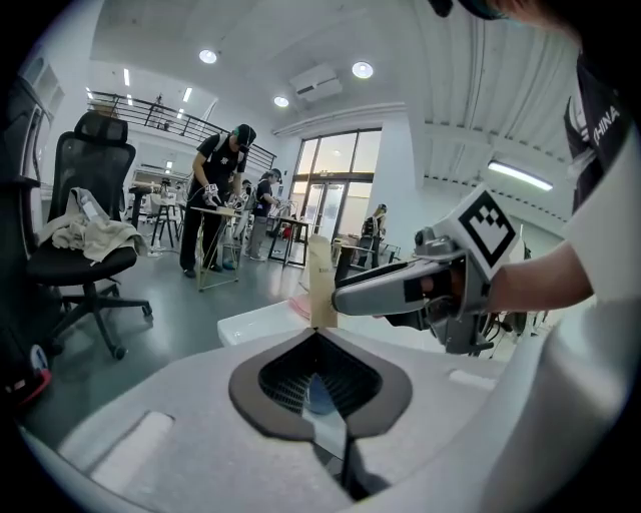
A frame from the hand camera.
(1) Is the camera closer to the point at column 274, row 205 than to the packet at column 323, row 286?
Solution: no
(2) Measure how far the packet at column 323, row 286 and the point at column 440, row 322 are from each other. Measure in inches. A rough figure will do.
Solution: ~5 inches
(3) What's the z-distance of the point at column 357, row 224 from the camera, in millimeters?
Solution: ~4443 millimeters
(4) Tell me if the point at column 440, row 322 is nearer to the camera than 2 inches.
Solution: no
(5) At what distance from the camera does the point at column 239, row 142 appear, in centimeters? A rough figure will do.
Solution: ~106 centimeters
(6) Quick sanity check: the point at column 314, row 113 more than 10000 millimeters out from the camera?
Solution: no
